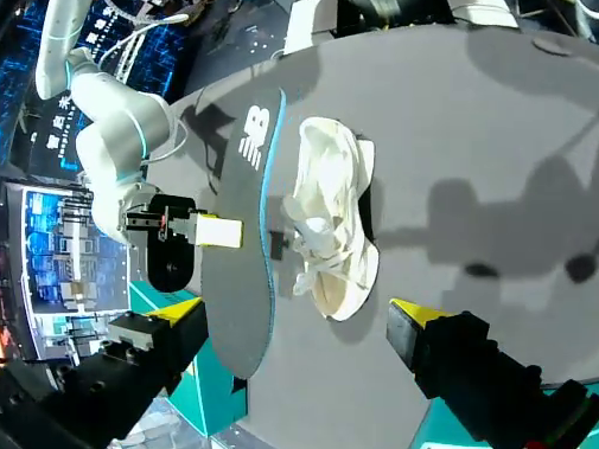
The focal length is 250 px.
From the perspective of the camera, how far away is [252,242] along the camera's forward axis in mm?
193

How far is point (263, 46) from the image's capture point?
5.249 feet

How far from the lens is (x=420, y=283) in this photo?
327mm

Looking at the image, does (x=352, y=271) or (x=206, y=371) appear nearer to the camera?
(x=352, y=271)

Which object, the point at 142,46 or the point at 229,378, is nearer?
the point at 229,378

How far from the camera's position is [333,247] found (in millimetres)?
302

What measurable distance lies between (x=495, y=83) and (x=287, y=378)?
0.659 m

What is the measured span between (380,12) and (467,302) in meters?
0.806

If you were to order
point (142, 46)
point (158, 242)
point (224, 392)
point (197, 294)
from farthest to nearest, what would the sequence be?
point (142, 46), point (197, 294), point (224, 392), point (158, 242)

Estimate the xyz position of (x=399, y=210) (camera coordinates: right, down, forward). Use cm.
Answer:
(14.7, -2.0, 35.0)

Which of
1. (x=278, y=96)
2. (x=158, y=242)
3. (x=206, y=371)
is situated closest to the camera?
(x=278, y=96)

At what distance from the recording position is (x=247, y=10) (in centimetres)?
180.4

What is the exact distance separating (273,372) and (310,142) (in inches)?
17.88

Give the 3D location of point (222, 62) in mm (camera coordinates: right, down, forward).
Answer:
(-719, -1468, 1864)

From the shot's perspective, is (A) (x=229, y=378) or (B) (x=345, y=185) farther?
(A) (x=229, y=378)

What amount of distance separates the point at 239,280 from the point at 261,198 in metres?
0.070

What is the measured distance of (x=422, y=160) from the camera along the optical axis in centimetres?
33.1

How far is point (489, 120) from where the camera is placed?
26.9 cm

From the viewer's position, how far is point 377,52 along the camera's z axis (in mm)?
368

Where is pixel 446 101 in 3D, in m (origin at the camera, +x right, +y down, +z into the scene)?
(0.228, -0.190, 0.306)

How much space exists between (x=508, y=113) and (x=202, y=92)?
30.91 inches

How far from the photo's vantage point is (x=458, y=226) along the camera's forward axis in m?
0.300

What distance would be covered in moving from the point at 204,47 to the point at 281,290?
280.2 centimetres
